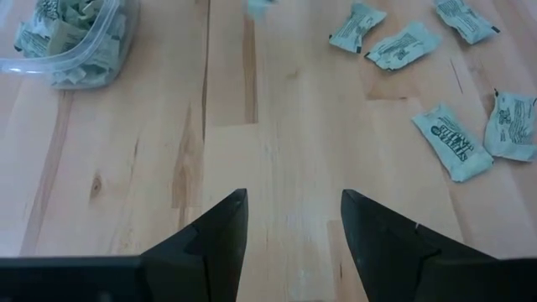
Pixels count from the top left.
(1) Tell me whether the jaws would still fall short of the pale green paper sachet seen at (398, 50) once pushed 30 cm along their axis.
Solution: no
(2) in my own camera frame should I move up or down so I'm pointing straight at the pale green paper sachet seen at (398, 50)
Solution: up
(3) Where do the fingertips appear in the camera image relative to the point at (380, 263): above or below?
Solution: above
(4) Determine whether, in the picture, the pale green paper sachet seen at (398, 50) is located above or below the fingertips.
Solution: above
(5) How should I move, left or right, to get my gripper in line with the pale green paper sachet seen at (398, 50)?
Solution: right
